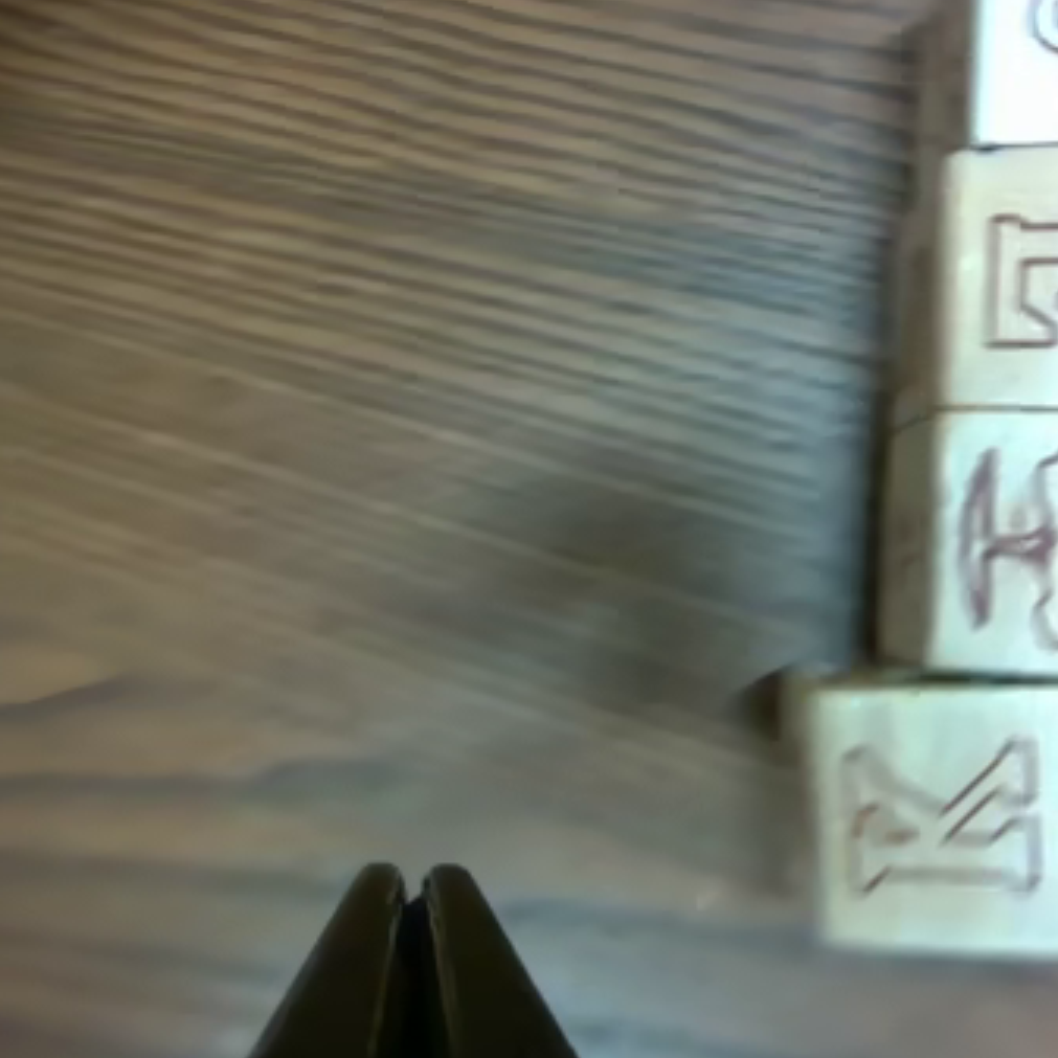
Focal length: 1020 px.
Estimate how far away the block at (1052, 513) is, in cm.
11.6
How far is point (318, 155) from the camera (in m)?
0.168
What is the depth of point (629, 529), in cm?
15.4
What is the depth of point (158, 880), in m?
0.170
